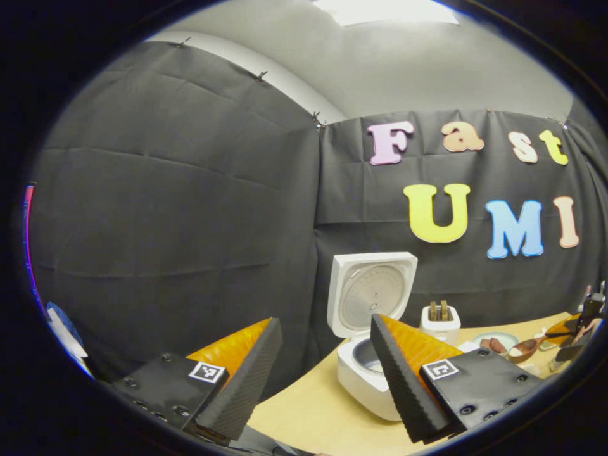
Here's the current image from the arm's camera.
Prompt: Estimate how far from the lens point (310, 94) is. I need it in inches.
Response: I'd estimate 98.4 in.

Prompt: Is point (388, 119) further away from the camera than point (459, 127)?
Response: Yep

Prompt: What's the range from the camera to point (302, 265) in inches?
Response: Approximately 46.5 in.

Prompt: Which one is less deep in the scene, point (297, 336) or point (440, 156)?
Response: Should be point (440, 156).

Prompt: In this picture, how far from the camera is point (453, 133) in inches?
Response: Approximately 32.5 in.

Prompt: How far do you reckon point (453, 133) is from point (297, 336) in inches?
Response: They're about 66.2 in apart.

